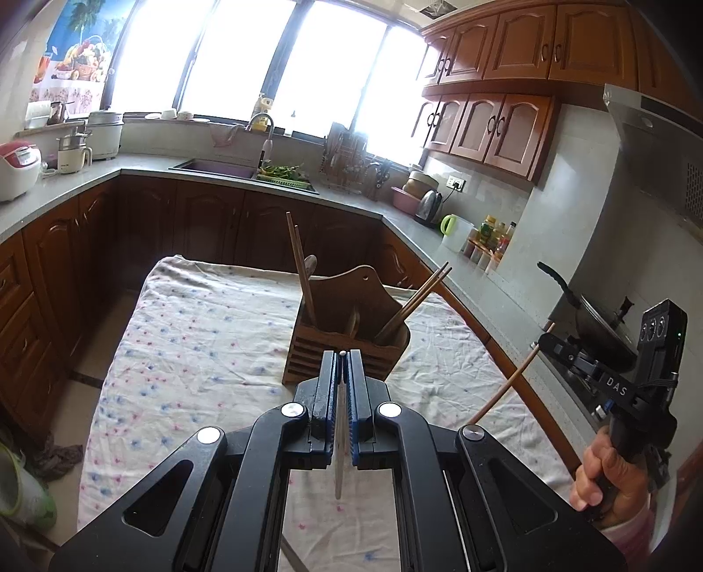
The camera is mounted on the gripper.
point 173,354 depth value ... 33.8 cm.
which farther point 472,281 or point 236,189 ... Point 236,189.
Euclidean point 236,189–point 368,56 ... 147.6 cm.
